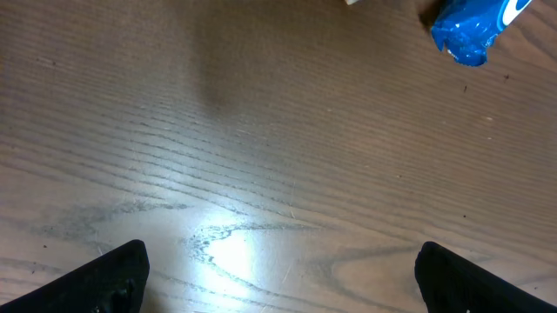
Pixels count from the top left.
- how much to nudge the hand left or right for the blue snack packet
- right: 12.3 cm
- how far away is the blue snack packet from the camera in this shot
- ~17.7 cm
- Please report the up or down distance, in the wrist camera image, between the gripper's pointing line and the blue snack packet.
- up: 7.2 cm
